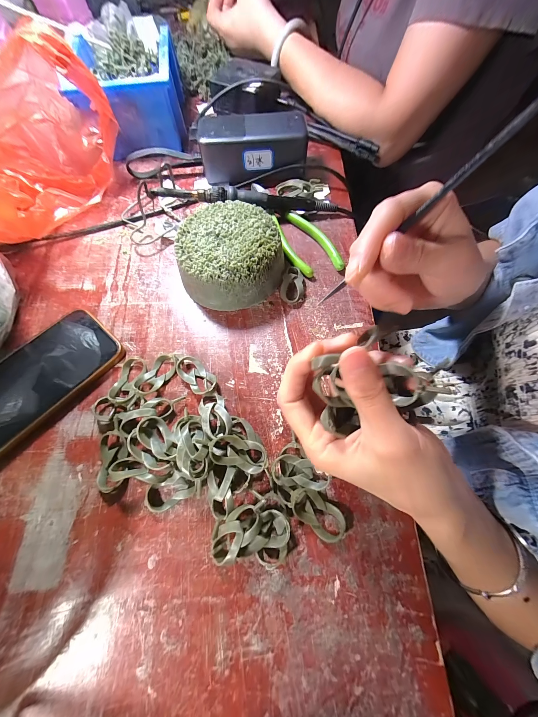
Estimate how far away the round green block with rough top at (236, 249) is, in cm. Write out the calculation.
Edge pixels: (175, 256), (284, 256)
True size ~ 11.1 cm
Size in the image = 284 - 175 = 109 px
Focal length ~ 250 px
Depth = focal length * true size / size in the image = 250 * 11.1 / 109 = 25.5 cm
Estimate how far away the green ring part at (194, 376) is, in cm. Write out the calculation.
Edge pixels: (178, 358), (215, 393)
True size ~ 4.6 cm
Size in the image = sqrt((215 - 178)**2 + (393 - 358)**2) = 51 px
Depth = focal length * true size / size in the image = 250 * 4.6 / 51 = 22.5 cm
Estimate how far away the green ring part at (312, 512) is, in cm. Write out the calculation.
Edge pixels: (294, 490), (343, 537)
True size ~ 4.9 cm
Size in the image = sqrt((343 - 294)**2 + (537 - 490)**2) = 68 px
Depth = focal length * true size / size in the image = 250 * 4.9 / 68 = 18.0 cm
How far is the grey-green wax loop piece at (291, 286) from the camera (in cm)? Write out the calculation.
Edge pixels: (291, 266), (291, 306)
True size ~ 4.1 cm
Size in the image = 306 - 266 = 40 px
Depth = focal length * true size / size in the image = 250 * 4.1 / 40 = 25.6 cm
